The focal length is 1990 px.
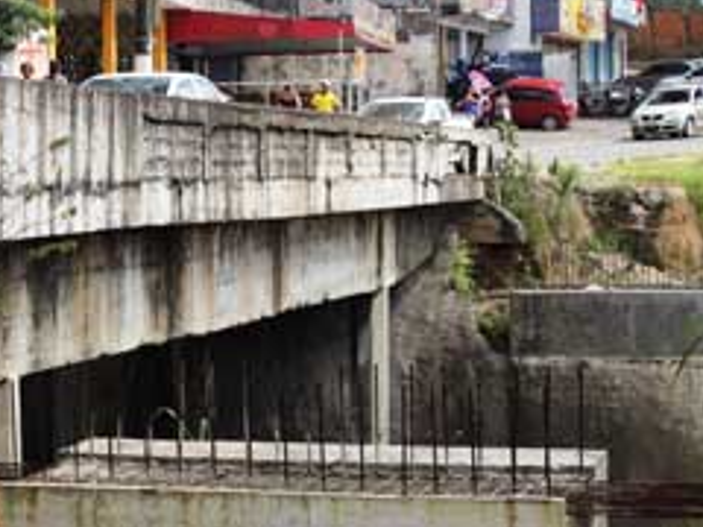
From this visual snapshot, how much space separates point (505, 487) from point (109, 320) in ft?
13.9

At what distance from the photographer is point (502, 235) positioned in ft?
101

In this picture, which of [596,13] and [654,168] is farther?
[596,13]

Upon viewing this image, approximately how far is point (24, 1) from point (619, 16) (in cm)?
4221

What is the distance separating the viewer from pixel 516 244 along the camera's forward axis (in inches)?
1216

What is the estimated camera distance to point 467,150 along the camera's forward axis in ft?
102

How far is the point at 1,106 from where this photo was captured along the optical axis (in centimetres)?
1522

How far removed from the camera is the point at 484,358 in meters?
29.3

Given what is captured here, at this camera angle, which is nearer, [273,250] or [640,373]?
[273,250]

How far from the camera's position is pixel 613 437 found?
2757cm

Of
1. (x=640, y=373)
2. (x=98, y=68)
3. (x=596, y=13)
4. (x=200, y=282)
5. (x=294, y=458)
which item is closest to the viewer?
(x=294, y=458)

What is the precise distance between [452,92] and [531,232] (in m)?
23.3

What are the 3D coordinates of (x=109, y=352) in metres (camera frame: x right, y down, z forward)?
(-2.24, 0.83, 18.35)

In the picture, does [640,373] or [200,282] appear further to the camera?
[640,373]

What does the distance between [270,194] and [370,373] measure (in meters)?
6.87

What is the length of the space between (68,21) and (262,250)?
73.8 feet

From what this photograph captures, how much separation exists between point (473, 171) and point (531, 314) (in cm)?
292

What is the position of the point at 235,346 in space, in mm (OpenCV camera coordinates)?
(-1561, 1128, 26875)

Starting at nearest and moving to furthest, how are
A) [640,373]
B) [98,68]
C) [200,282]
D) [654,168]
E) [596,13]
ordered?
[200,282], [640,373], [654,168], [98,68], [596,13]

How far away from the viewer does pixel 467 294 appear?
98.8 feet

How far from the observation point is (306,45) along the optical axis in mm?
49012

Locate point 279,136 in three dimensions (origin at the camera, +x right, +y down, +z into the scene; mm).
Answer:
(-779, -1379, 21609)

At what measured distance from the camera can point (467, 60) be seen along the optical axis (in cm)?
6169
